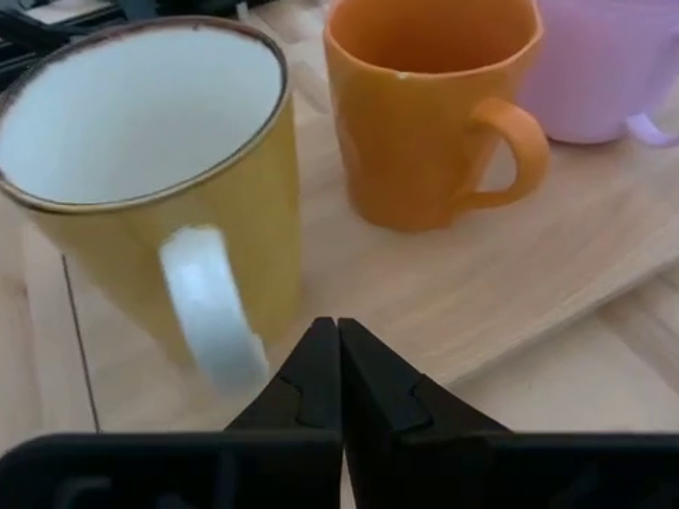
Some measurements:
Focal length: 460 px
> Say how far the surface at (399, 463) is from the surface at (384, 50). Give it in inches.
approx 8.7 inches
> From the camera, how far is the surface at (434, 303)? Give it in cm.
Roughly 22.7 centimeters from the viewpoint.
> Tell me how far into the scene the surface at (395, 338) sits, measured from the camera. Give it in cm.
Its depth is about 21.6 centimeters.
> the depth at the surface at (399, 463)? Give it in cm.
6.2 centimeters, roughly.
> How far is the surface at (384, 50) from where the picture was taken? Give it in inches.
Close to 9.3 inches.
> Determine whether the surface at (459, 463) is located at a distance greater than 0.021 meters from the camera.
yep
